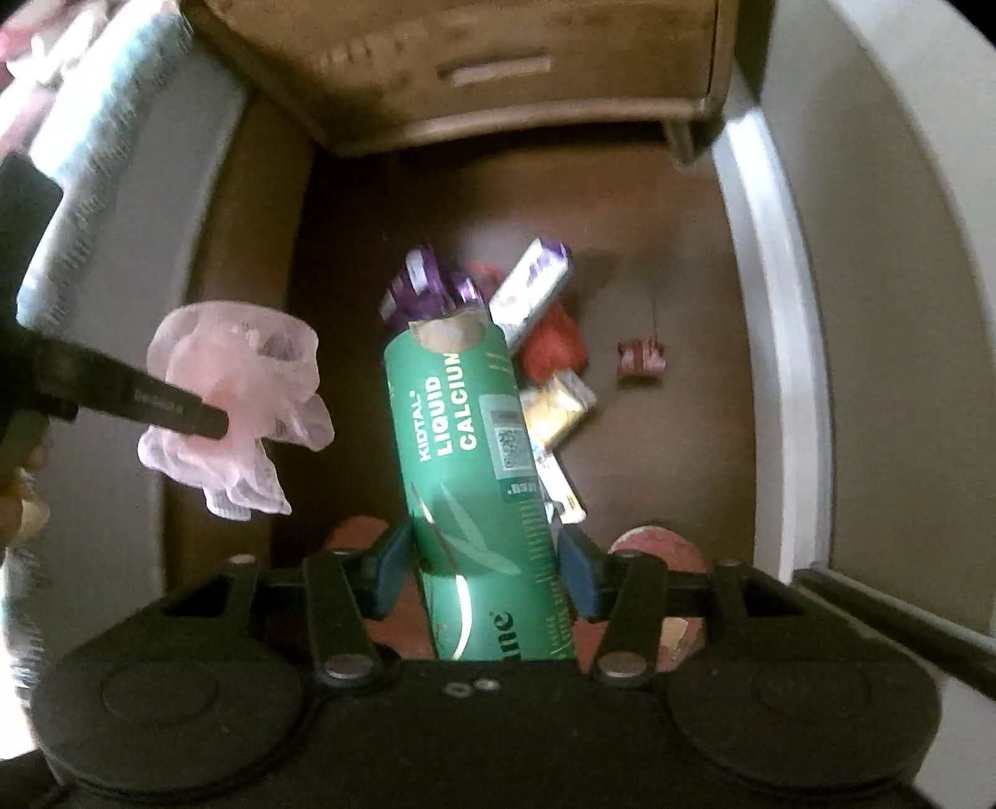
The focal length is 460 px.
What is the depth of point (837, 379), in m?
0.35
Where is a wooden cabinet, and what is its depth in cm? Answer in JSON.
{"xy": [498, 69], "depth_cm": 38.6}
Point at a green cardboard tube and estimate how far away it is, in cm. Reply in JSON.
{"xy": [474, 461], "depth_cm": 12.6}
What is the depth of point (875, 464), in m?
0.30
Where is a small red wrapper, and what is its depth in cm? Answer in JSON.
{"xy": [642, 360], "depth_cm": 53.7}
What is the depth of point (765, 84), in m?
0.33
